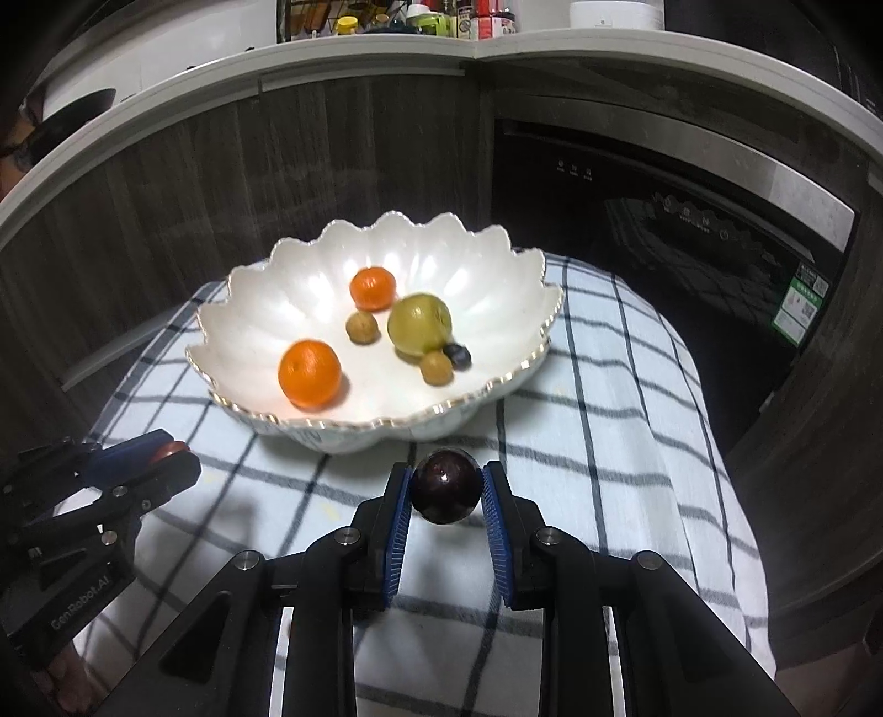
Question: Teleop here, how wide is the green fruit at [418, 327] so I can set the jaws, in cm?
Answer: 4.7 cm.

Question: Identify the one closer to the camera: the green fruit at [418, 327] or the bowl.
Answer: The green fruit.

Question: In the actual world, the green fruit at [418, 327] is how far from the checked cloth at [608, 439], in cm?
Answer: 15.2 cm.

